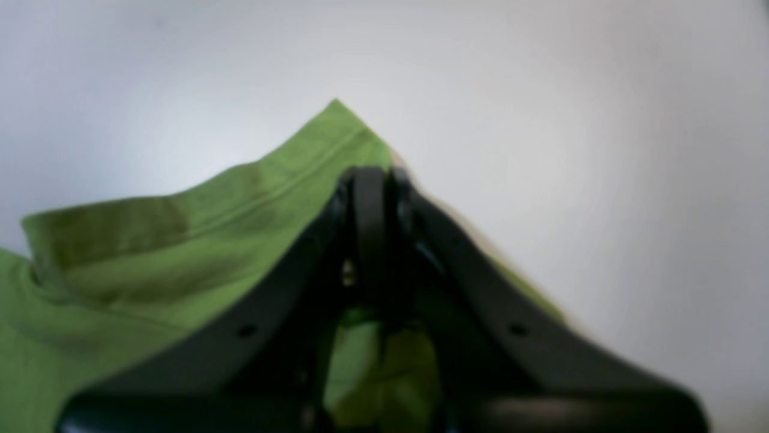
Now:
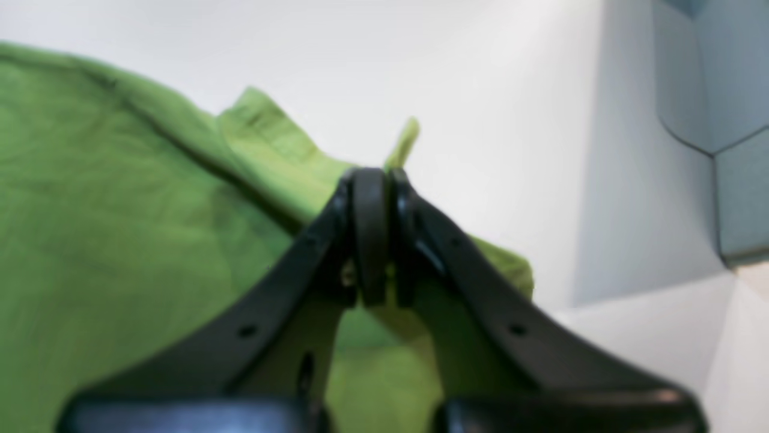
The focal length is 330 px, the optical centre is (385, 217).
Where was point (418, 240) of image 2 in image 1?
on the gripper
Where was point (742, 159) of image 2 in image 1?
out of view
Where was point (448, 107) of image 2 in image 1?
[480, 121]
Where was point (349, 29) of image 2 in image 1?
[290, 39]
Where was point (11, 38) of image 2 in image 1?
out of view
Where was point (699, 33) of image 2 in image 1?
out of view
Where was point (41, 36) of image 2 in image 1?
out of view
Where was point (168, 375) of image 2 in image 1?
on the gripper
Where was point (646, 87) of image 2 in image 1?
out of view
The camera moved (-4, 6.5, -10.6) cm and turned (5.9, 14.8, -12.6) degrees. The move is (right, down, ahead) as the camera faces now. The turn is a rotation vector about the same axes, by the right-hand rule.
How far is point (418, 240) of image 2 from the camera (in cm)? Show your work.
Same point in image 1: it moves with the camera, so can't triangulate
Estimated depth ~ 9.1 cm
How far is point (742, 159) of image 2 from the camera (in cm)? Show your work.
Same point in image 1: out of view, so can't triangulate
Estimated depth ~ 27.1 cm
